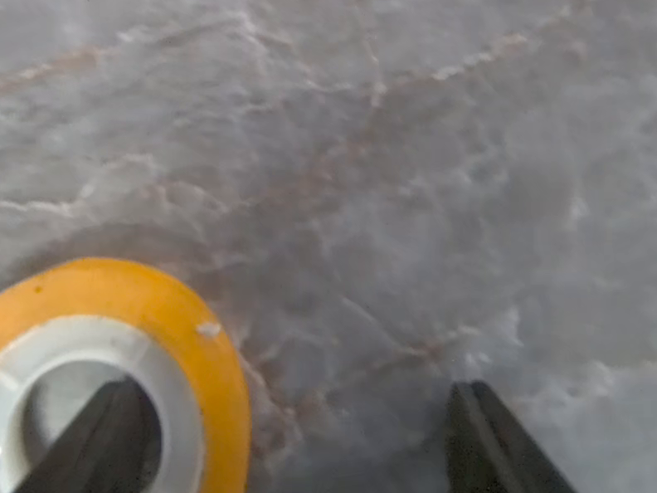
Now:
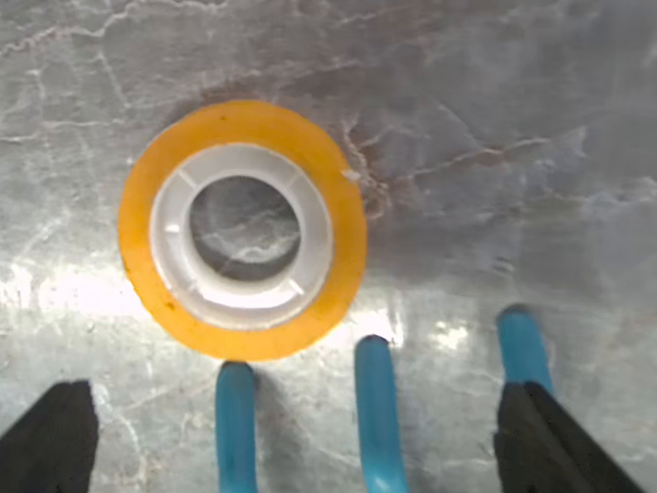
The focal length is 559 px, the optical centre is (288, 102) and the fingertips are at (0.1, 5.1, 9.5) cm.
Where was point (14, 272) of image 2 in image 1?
out of view
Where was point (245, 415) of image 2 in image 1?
out of view
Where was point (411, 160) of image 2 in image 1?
[318, 374]
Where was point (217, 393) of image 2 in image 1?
out of view
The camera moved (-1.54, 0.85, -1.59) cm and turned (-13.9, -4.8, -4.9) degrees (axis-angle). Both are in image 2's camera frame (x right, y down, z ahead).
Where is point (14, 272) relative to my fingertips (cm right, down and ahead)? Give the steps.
In image 1: out of view, so can't triangulate
Depth by eye: about 13.4 cm
Right of the camera: about -6.6 cm
Down from the camera: about 3.8 cm
From the fingertips = (right, down, depth) - fingertips = (-6.6, 3.8, 13.4) - (0.1, 5.1, 9.5) = (-6.7, -1.3, 3.9) cm
Between the fingers? no
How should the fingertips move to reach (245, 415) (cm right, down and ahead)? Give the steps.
In image 1: out of view, so can't triangulate
Depth by eye: about 12.7 cm
Right of the camera: about -1.0 cm
Down from the camera: about 6.6 cm
From the fingertips = (right, down, depth) - fingertips = (-1.0, 6.6, 12.7) - (0.1, 5.1, 9.5) = (-1.1, 1.5, 3.2) cm
Between the fingers? no
